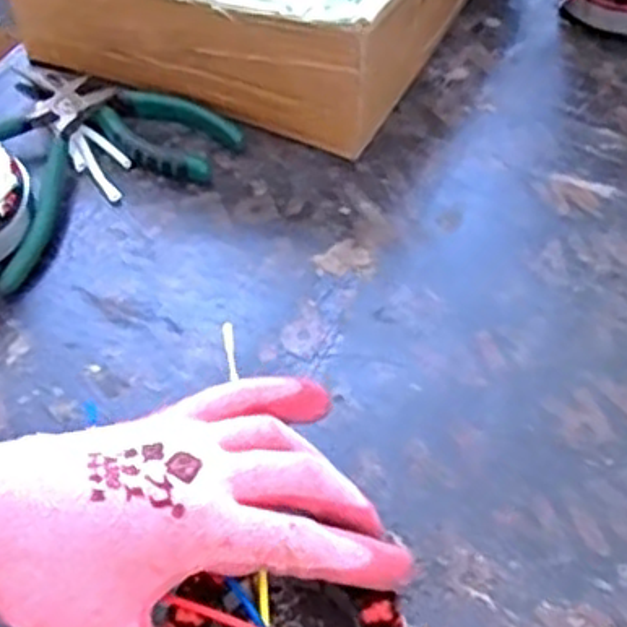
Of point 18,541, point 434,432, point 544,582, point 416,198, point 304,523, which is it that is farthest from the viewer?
point 416,198

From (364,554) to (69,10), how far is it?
380mm

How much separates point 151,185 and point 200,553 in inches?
10.66

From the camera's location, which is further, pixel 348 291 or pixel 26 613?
pixel 348 291

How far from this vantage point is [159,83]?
57.5cm

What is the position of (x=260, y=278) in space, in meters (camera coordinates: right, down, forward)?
(-0.027, -0.018, 0.497)

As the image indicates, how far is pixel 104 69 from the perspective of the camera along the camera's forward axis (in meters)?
0.584

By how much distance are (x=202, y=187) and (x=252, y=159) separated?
0.114 feet

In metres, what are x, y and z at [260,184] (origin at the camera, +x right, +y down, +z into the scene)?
(-0.029, -0.073, 0.540)

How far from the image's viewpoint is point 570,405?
0.445m

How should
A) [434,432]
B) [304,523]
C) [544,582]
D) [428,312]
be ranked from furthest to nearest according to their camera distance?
[428,312] → [434,432] → [544,582] → [304,523]

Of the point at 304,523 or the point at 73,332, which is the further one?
the point at 73,332

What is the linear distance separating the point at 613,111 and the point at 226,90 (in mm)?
236

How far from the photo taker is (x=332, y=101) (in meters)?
0.528

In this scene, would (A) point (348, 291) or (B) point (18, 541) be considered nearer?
(B) point (18, 541)

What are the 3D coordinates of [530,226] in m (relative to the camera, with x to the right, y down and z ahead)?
(0.119, -0.048, 0.521)

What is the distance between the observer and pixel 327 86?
521mm

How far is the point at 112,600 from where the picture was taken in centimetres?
31.8

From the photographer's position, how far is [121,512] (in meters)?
0.319

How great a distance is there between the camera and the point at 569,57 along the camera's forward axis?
0.620 m

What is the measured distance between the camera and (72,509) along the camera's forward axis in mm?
316

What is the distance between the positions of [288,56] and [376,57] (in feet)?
0.156

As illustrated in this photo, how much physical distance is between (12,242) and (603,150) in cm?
33.7
